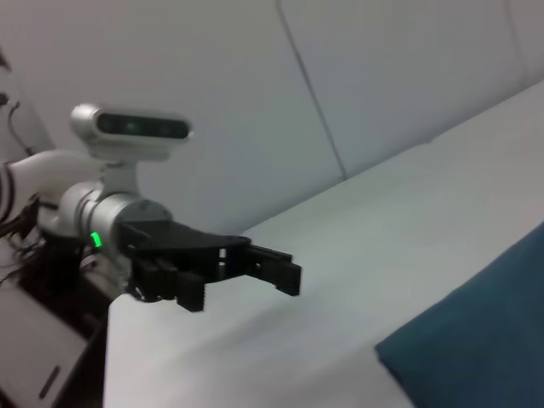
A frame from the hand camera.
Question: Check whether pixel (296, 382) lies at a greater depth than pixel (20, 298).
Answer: no

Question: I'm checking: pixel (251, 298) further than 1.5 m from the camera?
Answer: no

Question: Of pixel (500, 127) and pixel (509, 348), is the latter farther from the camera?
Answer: no

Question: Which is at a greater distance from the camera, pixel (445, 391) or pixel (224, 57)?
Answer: pixel (224, 57)

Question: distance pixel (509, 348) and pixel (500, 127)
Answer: 0.512 m

